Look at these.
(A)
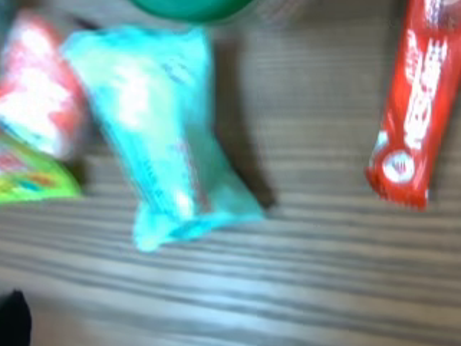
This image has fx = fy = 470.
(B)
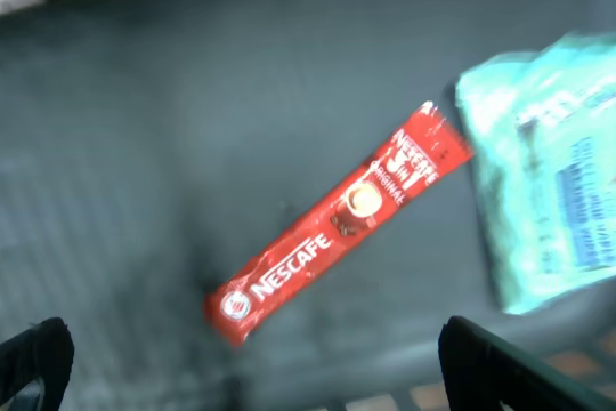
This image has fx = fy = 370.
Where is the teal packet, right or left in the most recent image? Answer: Right.
